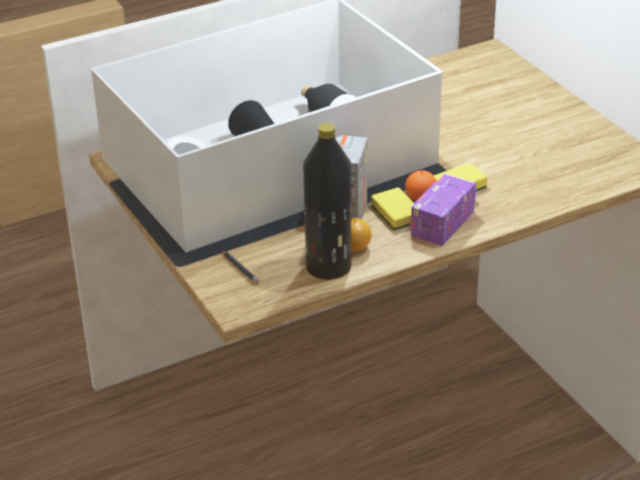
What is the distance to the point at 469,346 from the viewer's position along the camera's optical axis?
3.758 meters

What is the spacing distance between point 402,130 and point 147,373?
1.198 metres

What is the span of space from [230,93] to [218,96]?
0.098 feet

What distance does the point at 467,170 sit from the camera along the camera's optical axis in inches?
113.21

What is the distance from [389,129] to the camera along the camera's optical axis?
2829 mm

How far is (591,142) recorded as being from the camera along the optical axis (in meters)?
3.011

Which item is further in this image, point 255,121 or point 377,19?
point 377,19

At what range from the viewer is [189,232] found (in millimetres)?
2688

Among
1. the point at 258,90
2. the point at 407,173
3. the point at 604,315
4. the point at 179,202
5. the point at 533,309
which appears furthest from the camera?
the point at 533,309

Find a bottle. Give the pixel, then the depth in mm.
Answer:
(327, 207), 2534 mm

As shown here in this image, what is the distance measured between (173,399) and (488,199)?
1.165 meters

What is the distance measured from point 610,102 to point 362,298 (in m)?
1.117

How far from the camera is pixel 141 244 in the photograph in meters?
3.456

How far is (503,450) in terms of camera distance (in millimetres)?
3437

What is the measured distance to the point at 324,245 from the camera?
2585 mm

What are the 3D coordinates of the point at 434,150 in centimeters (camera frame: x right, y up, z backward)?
(24.2, 18.9, -292.9)

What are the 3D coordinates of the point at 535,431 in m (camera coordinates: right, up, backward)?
(0.542, -0.481, -3.489)

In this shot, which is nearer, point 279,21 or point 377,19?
point 279,21
